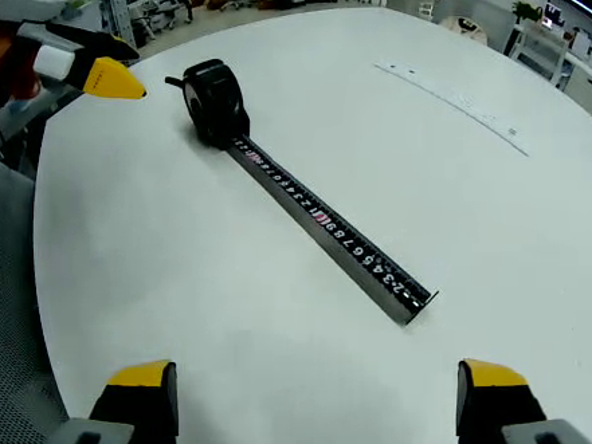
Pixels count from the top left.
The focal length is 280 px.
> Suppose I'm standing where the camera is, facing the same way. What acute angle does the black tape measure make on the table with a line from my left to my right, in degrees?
48
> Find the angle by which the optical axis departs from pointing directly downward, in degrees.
36
